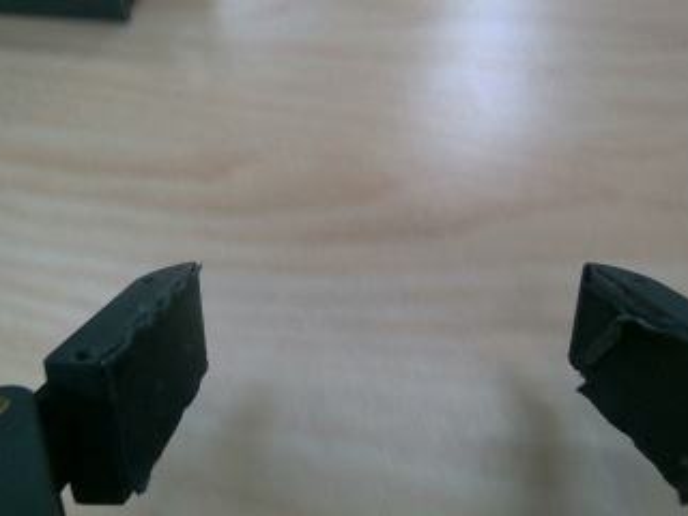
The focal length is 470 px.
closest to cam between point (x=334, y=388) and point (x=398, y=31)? point (x=334, y=388)
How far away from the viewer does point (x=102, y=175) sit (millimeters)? 160 mm
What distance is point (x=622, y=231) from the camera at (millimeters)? 138 mm
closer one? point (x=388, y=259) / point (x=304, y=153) point (x=388, y=259)
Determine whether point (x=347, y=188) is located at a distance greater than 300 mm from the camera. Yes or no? no
